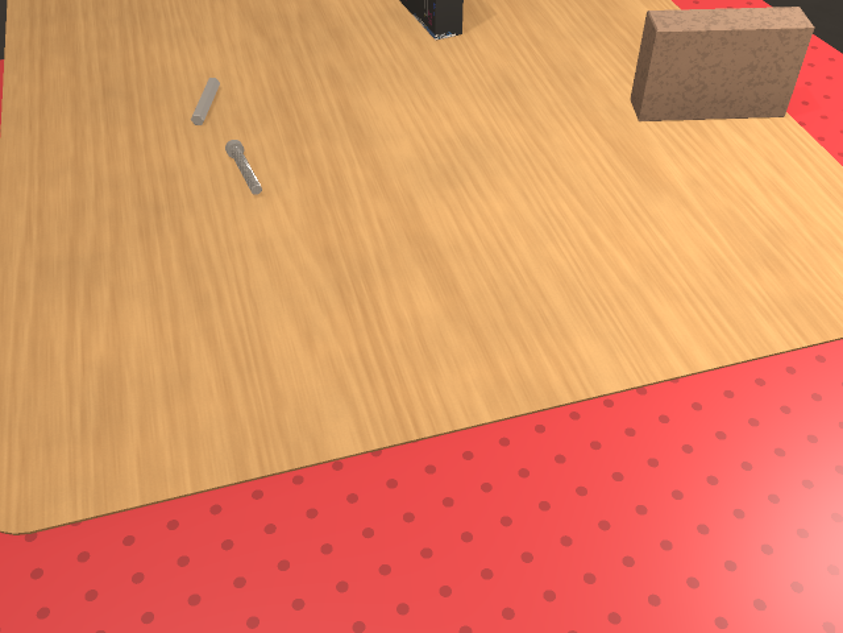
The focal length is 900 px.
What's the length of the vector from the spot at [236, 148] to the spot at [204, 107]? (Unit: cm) About 4.7cm
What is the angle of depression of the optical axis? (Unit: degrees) About 46°
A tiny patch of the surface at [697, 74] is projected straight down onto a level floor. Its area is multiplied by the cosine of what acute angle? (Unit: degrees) About 90°
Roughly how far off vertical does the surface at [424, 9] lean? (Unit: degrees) About 0°
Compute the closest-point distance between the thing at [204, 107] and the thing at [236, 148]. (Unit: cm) About 3.3cm
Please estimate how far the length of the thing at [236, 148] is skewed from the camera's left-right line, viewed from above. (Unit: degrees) About 65°
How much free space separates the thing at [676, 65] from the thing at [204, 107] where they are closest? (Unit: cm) About 24.1cm
